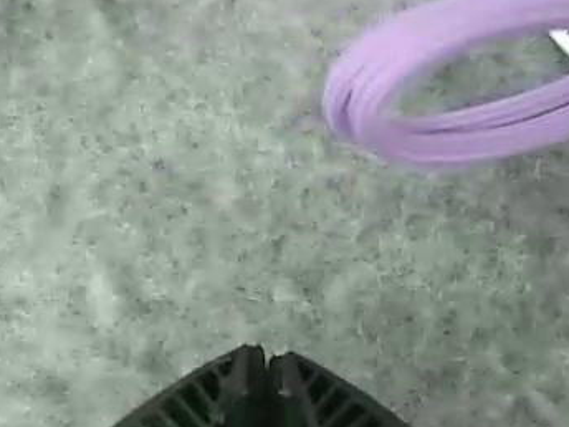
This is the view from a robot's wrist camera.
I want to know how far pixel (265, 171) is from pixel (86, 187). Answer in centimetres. 3.4 centimetres
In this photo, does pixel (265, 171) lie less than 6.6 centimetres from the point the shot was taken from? Nope
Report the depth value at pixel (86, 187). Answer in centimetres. 14.4 centimetres
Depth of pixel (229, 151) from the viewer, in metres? 0.143 metres
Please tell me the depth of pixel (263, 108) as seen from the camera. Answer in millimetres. 144 millimetres
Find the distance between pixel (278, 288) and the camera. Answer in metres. 0.137 metres
